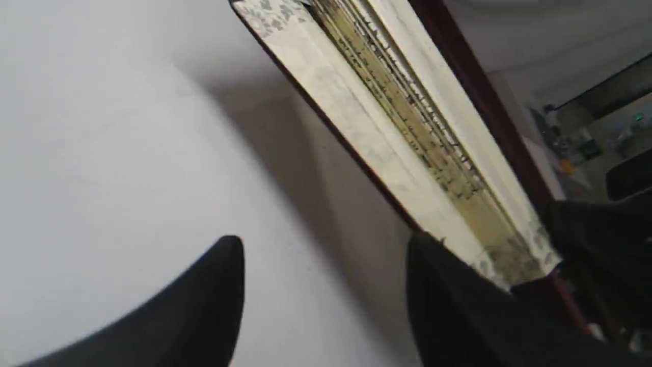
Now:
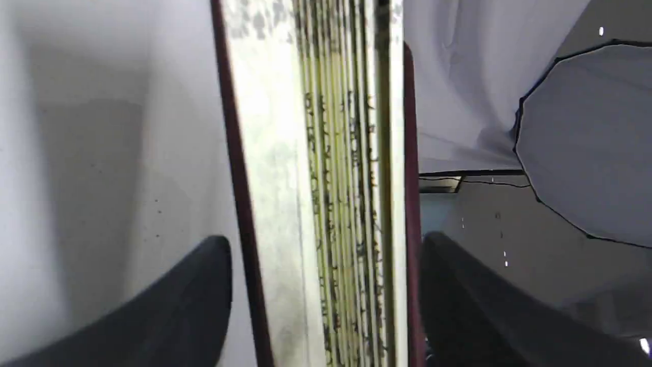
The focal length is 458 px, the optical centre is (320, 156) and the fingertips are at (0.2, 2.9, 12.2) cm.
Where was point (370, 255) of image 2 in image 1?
[416, 99]
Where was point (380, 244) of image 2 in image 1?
[417, 89]
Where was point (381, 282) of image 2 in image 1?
[430, 110]
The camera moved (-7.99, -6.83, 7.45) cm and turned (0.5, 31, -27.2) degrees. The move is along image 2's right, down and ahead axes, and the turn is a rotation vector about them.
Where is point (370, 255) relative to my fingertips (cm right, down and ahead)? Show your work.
In image 1: (416, 99)
Lens distortion: small
With the camera's turn undone = (416, 99) rotated by (-0.5, -31, 27.2) degrees = (186, 93)
Parallax in x = 186 − 370 = -184 px
Pixels from centre = 186 − 320 = -134 px
Depth = (focal length × move right − pixels from centre × move ahead) / parallax = (458 × (-7.99) − (-134) × 7.45) / (-184) = (-3659.42 − (-998.3)) / (-184) = -2661.12 / (-184) = 14.5 cm
Right of the camera = (x − centre x) × depth / focal length = (370 − 320) × 14.5 / 458 = 1.6 cm
Down from the camera = (y − centre y) × depth / focal length = (255 − 156) × 14.5 / 458 = 3.1 cm
From the fingertips = (right, down, depth) − fingertips = (1.6, 3.1, 14.5) − (0.2, 2.9, 12.2) = (1.4, 0.2, 2.3) cm
Between the fingers? no
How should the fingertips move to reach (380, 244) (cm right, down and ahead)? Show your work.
In image 1: (417, 89)
Lens distortion: small
With the camera's turn undone = (417, 89) rotated by (-0.5, -31, 27.2) degrees = (192, 85)
Parallax in x = 192 − 380 = -188 px
Pixels from centre = 192 − 320 = -128 px
Depth = (focal length × move right − pixels from centre × move ahead) / parallax = (458 × (-7.99) − (-128) × 7.45) / (-188) = (-3659.42 − (-953.6)) / (-188) = -2705.82 / (-188) = 14.4 cm
Right of the camera = (x − centre x) × depth / focal length = (380 − 320) × 14.4 / 458 = 1.9 cm
Down from the camera = (y − centre y) × depth / focal length = (244 − 156) × 14.4 / 458 = 2.8 cm
From the fingertips = (right, down, depth) − fingertips = (1.9, 2.8, 14.4) − (0.2, 2.9, 12.2) = (1.7, -0.1, 2.2) cm
Between the fingers? no
